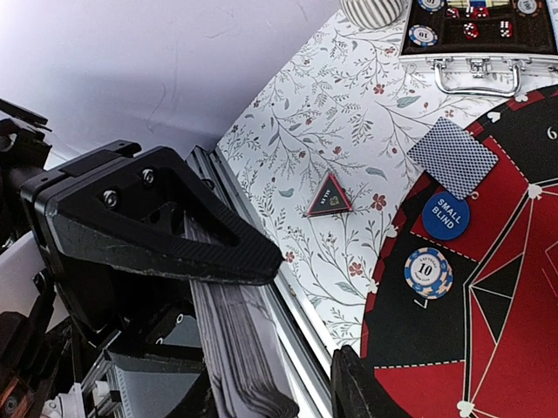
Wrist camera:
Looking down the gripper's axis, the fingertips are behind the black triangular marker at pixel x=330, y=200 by twenty-six centimetres.
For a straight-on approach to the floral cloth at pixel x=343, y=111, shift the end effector nine centimetres to the right and four centimetres up.
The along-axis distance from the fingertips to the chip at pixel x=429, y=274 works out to twelve centimetres.
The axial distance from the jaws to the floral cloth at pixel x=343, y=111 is thirty-five centimetres.
